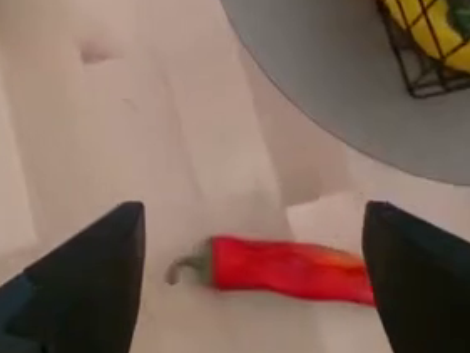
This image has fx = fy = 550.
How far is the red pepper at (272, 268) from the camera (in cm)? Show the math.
Physical size ≈ 2.6 cm
Edges: (270, 290), (275, 242)
Apparent size = √((275 - 270)² + (290 - 242)²) = 48 px
Distance from the camera = focal length × physical size / apparent size = 550 × 2.6 / 48 = 29.8 cm
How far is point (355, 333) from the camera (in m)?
0.318
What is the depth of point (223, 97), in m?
0.337
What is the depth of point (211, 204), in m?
0.323
